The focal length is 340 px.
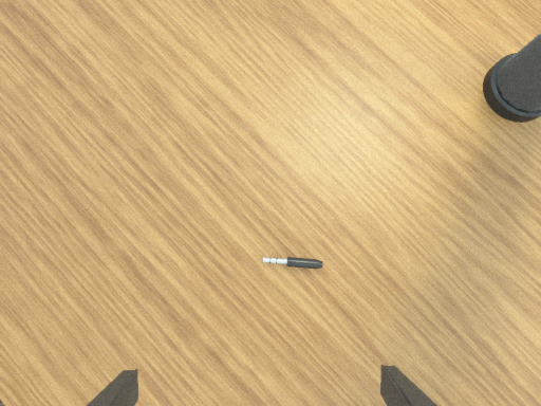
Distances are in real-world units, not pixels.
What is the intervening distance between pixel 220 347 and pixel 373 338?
177 mm

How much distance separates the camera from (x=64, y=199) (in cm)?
42.0

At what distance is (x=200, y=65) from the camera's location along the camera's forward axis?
1.496ft

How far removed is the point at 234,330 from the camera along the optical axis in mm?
396

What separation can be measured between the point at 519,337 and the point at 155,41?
58.5 centimetres

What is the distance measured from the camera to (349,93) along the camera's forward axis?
452mm

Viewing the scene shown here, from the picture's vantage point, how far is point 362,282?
0.41m

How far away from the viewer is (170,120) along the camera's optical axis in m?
0.44

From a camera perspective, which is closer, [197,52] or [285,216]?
[285,216]

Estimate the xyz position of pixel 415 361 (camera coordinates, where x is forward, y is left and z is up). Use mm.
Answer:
(393, -167, -181)

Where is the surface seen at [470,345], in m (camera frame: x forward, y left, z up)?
(0.397, -0.232, -0.165)

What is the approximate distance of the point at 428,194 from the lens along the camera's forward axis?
0.43m

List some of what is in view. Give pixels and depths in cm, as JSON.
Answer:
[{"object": "plug", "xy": [295, 262], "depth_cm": 40.0}]

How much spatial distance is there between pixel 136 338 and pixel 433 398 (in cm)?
34.3

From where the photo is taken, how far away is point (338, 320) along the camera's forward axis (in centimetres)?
39.9

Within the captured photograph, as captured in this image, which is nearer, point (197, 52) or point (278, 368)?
point (278, 368)

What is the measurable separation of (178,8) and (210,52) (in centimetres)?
8.1
